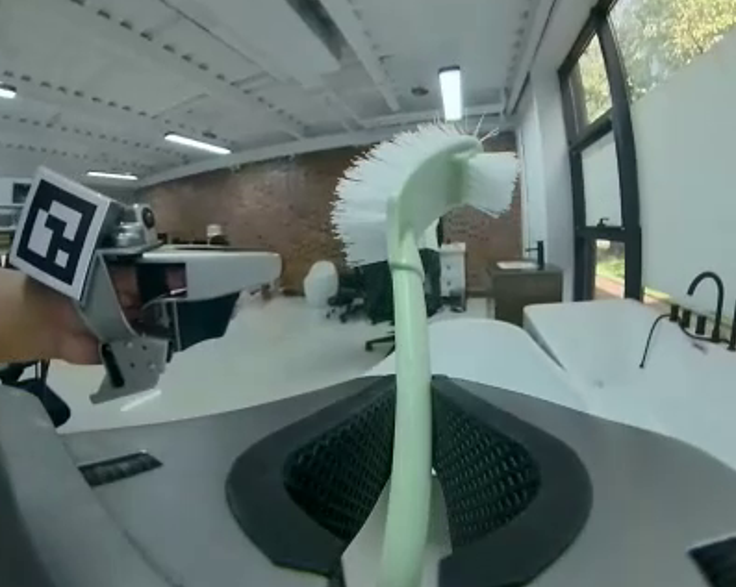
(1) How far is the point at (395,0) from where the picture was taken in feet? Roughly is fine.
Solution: 6 ft
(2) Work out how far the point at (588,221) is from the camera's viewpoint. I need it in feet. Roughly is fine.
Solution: 8 ft
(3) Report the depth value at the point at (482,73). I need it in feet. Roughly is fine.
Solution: 10 ft
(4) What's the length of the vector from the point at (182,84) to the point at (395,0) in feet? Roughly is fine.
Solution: 12 ft
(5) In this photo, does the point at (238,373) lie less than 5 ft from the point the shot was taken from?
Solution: nope
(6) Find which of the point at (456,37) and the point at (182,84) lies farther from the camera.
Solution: the point at (182,84)
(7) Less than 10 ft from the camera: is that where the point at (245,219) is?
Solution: nope
